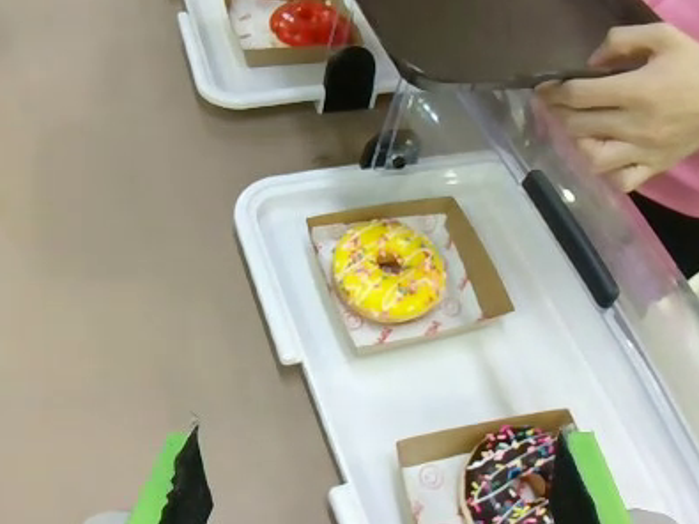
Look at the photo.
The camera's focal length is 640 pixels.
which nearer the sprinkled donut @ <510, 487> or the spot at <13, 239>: the sprinkled donut @ <510, 487>
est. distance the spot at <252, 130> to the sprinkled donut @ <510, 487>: 42.0 cm
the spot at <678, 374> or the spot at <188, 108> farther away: the spot at <188, 108>
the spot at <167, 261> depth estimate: 52.6 cm
